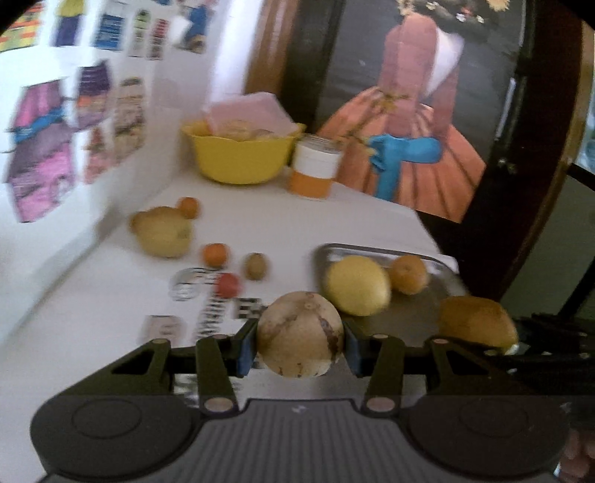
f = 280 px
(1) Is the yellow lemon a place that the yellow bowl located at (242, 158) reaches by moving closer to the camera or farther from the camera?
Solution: closer
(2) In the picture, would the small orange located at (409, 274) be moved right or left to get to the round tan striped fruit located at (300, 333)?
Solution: left
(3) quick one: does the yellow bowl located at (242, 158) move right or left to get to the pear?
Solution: right
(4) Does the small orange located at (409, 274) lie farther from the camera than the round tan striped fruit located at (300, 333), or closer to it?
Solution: farther
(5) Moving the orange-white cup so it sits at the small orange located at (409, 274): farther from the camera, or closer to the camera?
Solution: closer
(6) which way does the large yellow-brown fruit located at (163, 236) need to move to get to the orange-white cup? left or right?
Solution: right
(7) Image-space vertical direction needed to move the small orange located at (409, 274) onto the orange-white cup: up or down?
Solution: up
